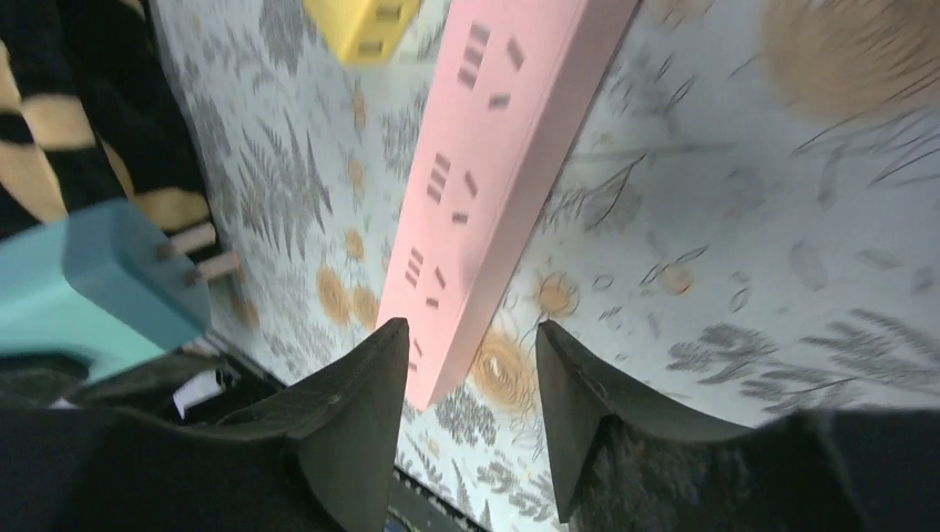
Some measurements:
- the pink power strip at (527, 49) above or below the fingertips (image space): Above.
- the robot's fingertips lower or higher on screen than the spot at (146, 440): Higher.
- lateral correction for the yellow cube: 42mm to the left.
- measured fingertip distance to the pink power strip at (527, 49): 82mm.
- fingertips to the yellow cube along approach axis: 103mm.
